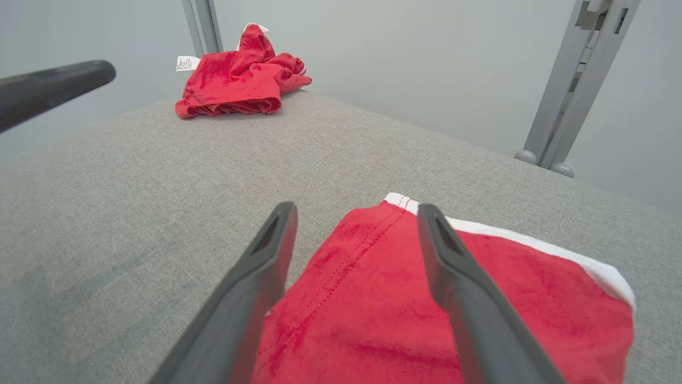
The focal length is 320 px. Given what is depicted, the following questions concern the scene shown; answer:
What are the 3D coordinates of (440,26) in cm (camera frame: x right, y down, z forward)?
(19.3, -31.9, 60.4)

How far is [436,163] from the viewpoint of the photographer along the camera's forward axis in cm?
34.0

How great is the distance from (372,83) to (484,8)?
0.951 feet

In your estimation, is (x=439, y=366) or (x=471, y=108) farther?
(x=471, y=108)

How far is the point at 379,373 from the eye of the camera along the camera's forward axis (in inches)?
5.37

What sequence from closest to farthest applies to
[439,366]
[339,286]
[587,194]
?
[439,366]
[339,286]
[587,194]

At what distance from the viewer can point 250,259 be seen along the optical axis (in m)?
0.084

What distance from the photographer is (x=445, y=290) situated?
0.081m

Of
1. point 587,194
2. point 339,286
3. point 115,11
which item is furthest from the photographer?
point 115,11

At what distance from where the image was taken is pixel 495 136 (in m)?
0.639

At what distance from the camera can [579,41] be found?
48.3 centimetres

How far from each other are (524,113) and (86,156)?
68.3 cm

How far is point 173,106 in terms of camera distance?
482 millimetres

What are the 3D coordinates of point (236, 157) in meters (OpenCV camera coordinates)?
(-0.114, -0.037, 0.347)

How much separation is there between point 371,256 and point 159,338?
0.468 ft

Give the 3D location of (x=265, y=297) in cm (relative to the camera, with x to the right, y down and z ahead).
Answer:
(-1.9, 2.6, 8.0)

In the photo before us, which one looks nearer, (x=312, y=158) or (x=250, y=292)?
(x=250, y=292)

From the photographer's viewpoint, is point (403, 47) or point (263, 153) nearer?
point (263, 153)

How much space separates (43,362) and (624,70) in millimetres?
736

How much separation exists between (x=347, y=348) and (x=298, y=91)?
47.3 cm

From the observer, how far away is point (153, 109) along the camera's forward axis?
1.570 feet

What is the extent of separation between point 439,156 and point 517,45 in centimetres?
34.3

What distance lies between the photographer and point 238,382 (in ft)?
0.212
